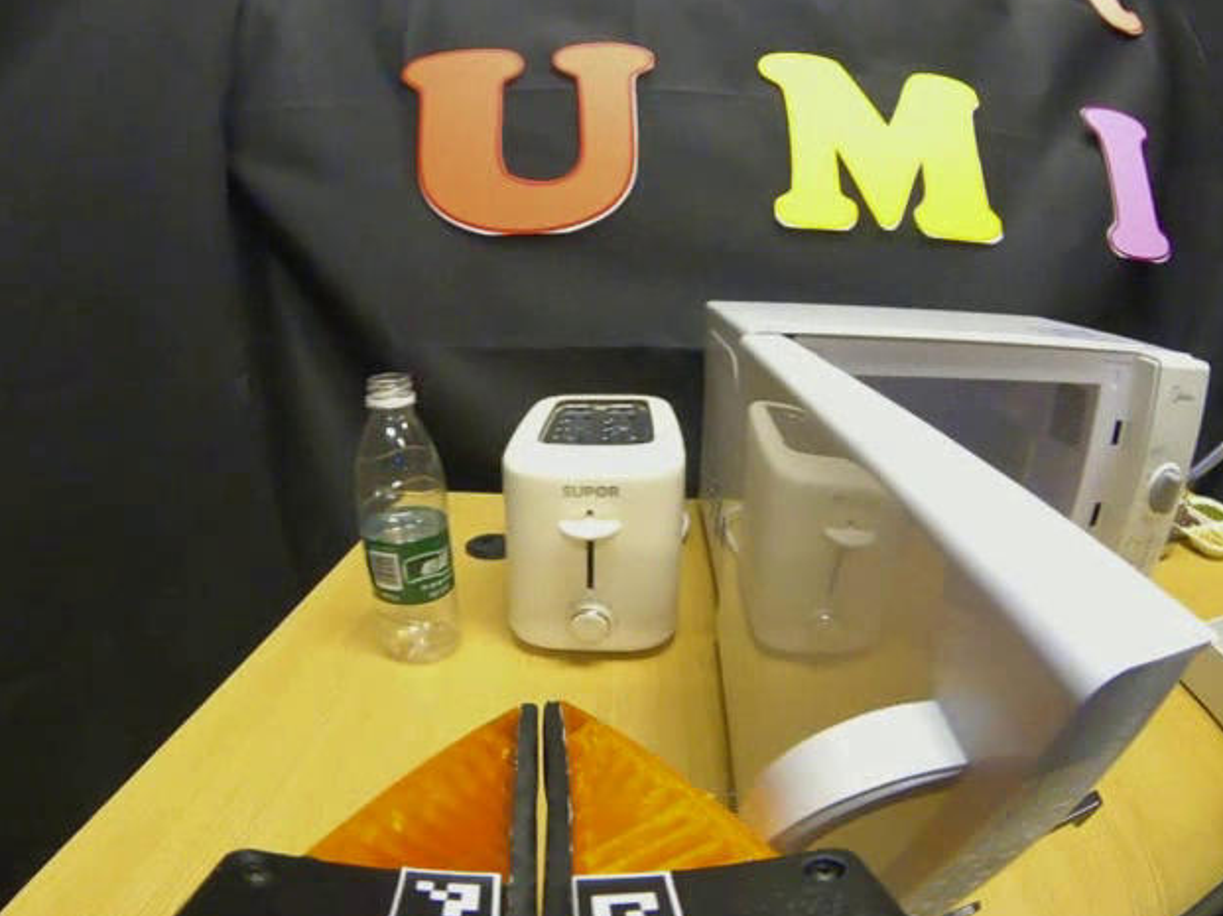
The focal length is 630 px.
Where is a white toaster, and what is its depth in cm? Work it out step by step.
Location: (595, 458)
Opposite edges: (507, 523), (684, 523)
Size in the image = 684 − 507 = 177 px
Actual size ≈ 10.9 cm
Distance from the camera = focal length × actual size / size in the image = 630 × 10.9 / 177 = 38.8 cm
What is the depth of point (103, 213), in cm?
50.4
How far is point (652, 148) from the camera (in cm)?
67.0
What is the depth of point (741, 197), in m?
0.683
